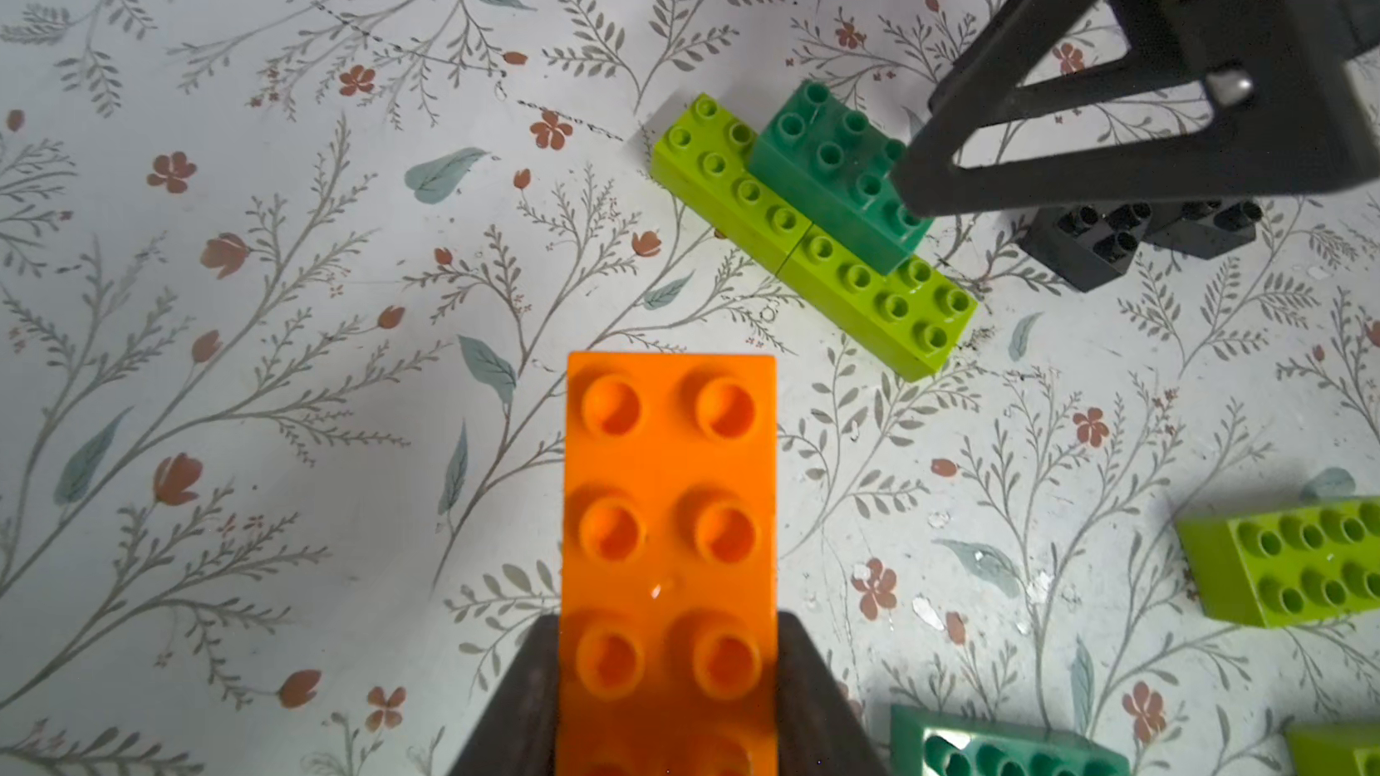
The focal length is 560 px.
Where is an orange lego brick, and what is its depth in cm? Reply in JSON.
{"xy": [666, 622], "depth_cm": 7.8}
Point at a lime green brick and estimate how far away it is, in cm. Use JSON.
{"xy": [1314, 563], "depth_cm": 18.4}
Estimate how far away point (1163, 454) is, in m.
0.211
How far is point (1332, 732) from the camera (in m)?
0.186
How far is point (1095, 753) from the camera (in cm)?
16.4
